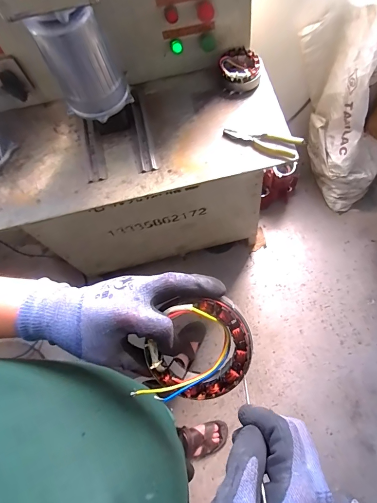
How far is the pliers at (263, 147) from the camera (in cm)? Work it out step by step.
Opposite edges: (222, 134), (305, 145)
Real span across the line of sight ~ 20.8 cm
Span in the image = sqrt((305 - 222)**2 + (145 - 134)**2) = 84 px
Focal length ~ 310 px
Distance = focal length * real span / span in the image = 310 * 20.8 / 84 = 76.8 cm
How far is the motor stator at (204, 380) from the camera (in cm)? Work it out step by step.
Opposite edges: (144, 348), (253, 348)
Real span across the line of sight ~ 11.8 cm
Span in the image = 253 - 144 = 109 px
Distance = focal length * real span / span in the image = 310 * 11.8 / 109 = 33.6 cm
